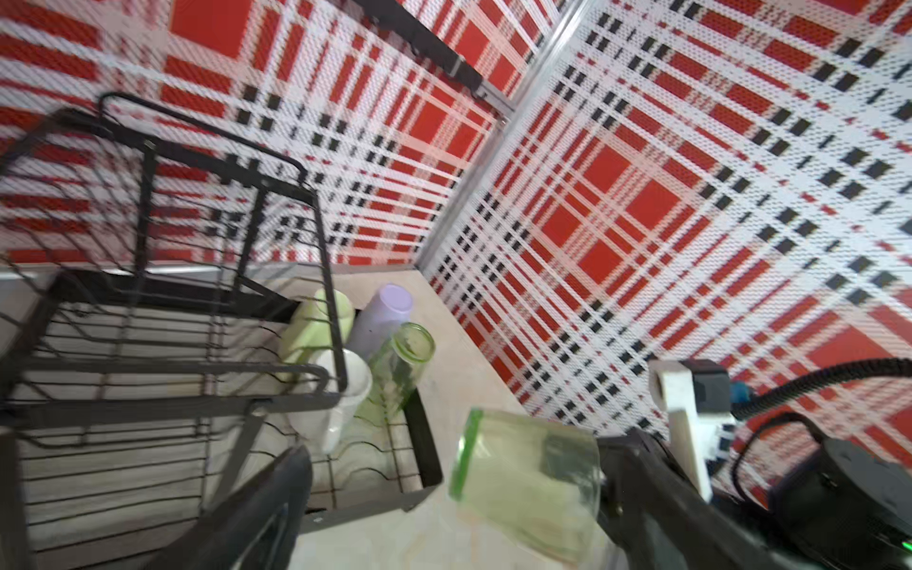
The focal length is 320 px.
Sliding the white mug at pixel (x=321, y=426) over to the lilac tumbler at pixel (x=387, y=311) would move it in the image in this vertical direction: up.
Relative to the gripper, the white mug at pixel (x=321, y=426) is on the left.
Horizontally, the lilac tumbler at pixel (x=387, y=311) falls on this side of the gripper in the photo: left
